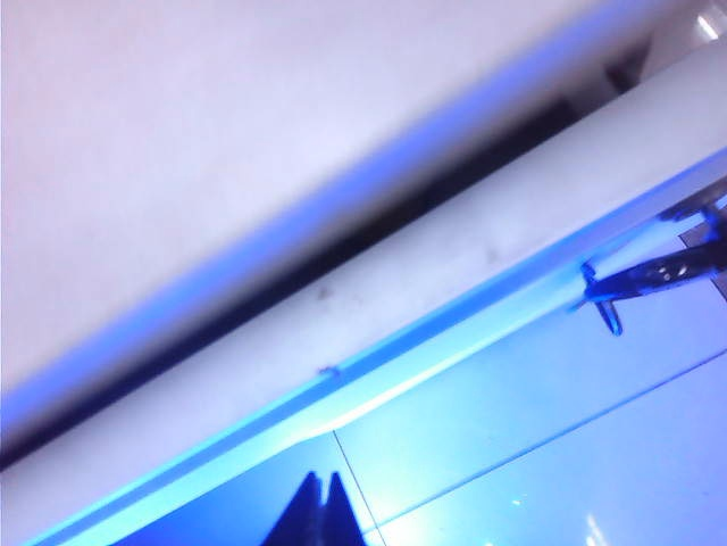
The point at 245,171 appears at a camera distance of 0.10 m.
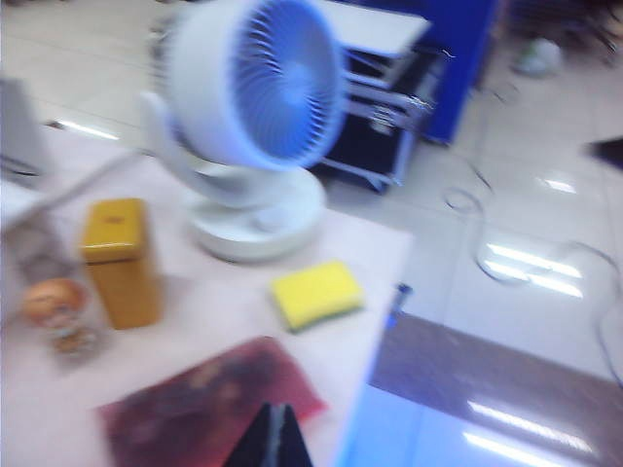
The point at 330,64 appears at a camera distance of 0.52 m.
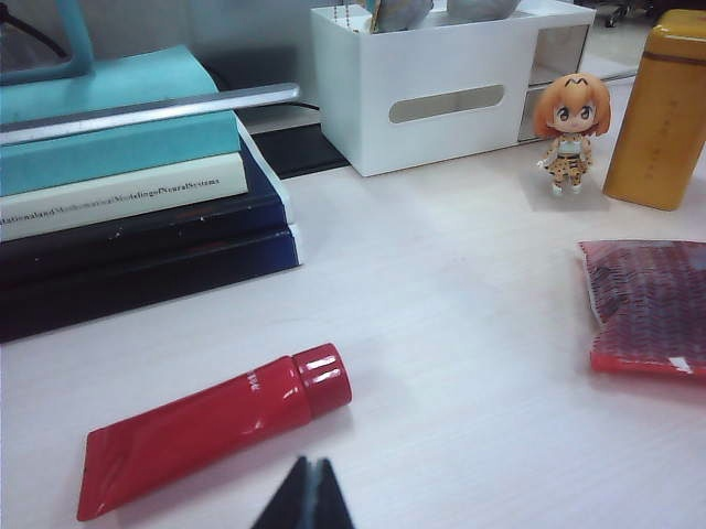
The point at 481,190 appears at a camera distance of 0.44 m.
